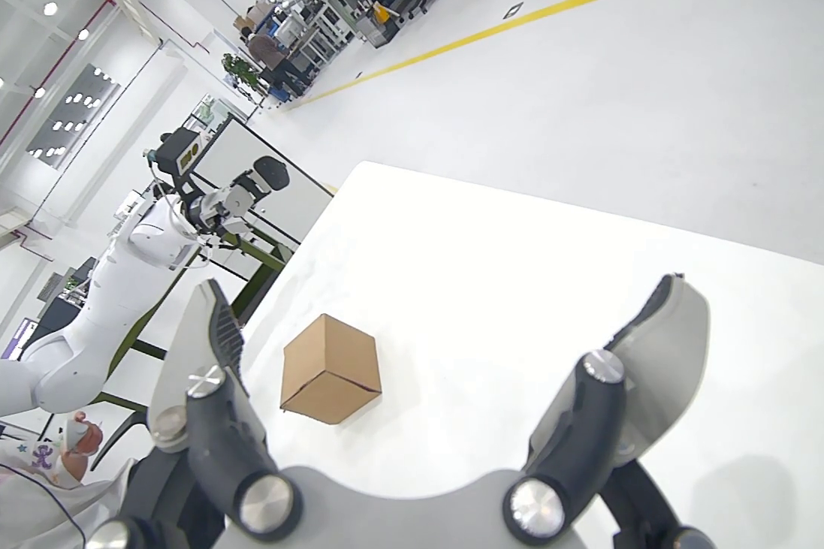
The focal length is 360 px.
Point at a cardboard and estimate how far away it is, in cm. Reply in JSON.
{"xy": [329, 376], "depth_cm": 37.1}
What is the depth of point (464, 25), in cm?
265.1
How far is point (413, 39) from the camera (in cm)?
328.3
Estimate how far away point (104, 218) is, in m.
4.762
